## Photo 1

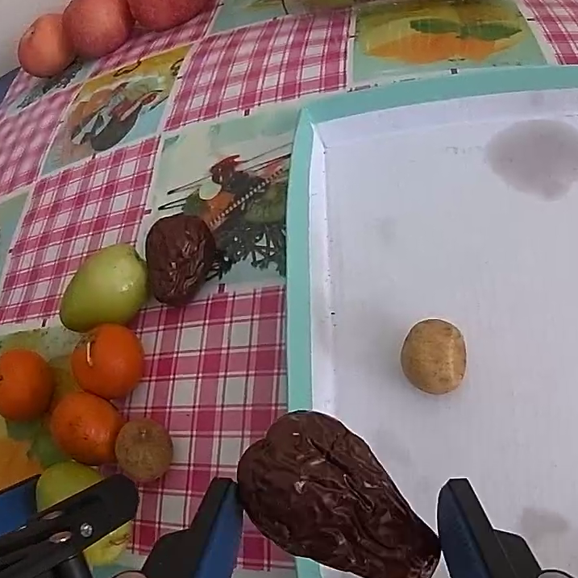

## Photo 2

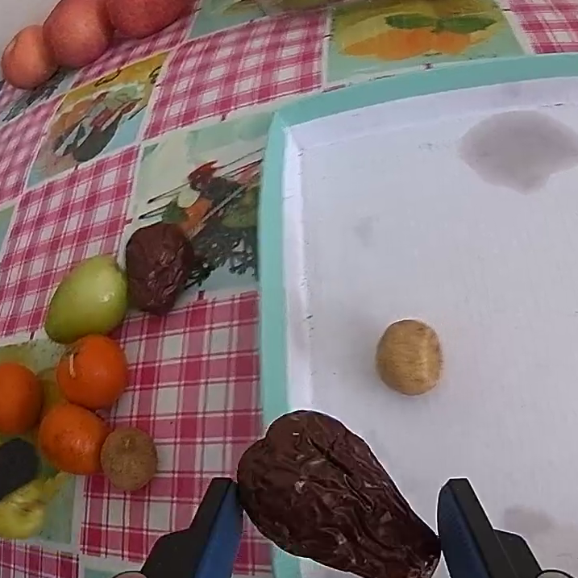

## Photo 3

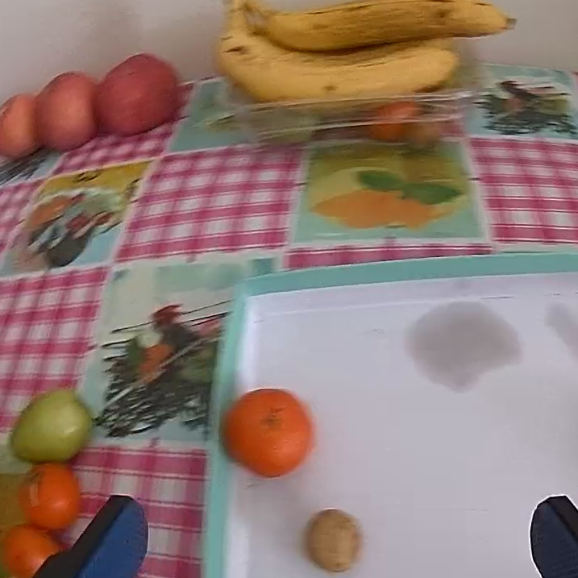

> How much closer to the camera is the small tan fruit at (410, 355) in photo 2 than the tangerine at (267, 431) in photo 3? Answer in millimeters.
37
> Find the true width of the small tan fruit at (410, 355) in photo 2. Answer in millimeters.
24
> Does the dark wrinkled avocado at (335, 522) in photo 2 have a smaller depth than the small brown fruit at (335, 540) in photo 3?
Yes.
